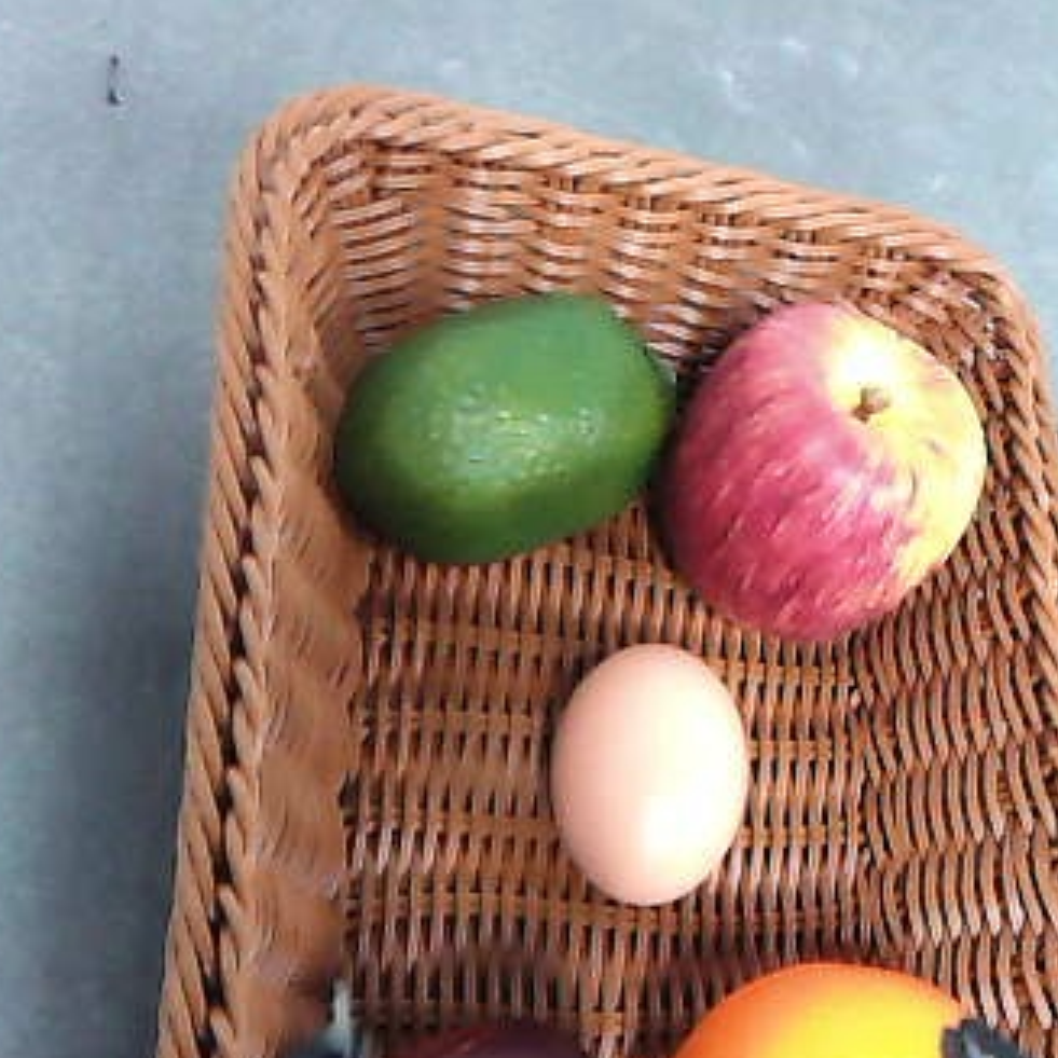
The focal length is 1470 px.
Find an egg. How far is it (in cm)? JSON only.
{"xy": [648, 736], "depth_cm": 31.5}
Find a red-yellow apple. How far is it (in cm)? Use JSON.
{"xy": [823, 483], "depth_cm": 31.7}
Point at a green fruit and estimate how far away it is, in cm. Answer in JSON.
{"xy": [506, 428], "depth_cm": 31.1}
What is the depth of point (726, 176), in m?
0.356
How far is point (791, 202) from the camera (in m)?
0.360
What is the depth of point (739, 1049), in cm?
28.6
